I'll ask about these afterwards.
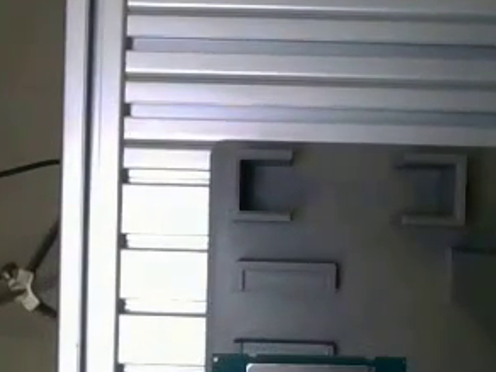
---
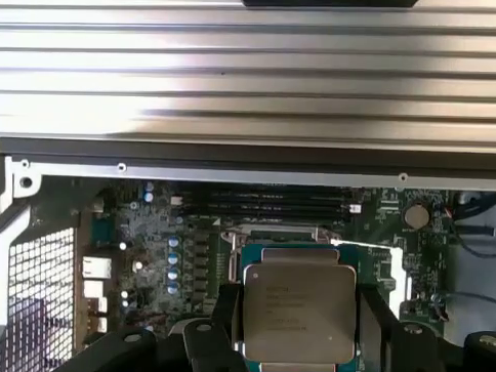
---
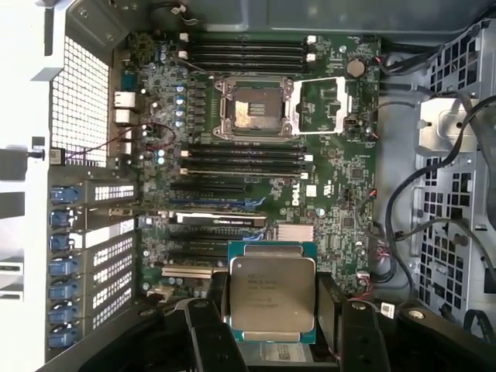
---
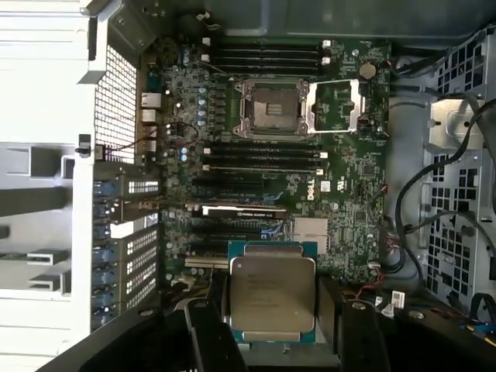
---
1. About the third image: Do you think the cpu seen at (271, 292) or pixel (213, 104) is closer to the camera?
the cpu seen at (271, 292)
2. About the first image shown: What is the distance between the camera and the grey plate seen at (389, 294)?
0.393 m
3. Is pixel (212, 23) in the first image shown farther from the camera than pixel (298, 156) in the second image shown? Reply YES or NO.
YES
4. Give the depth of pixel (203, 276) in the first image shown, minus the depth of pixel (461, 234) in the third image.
0.105 m
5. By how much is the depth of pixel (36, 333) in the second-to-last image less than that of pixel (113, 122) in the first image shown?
0.178 m
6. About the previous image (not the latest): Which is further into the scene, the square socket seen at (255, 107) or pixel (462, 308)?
the square socket seen at (255, 107)
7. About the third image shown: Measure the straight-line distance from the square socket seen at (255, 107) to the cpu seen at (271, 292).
0.257 m
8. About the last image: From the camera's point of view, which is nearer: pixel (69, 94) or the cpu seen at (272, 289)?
the cpu seen at (272, 289)
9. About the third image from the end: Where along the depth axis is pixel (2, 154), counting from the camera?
0.209 m
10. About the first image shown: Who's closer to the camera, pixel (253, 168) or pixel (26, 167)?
pixel (253, 168)
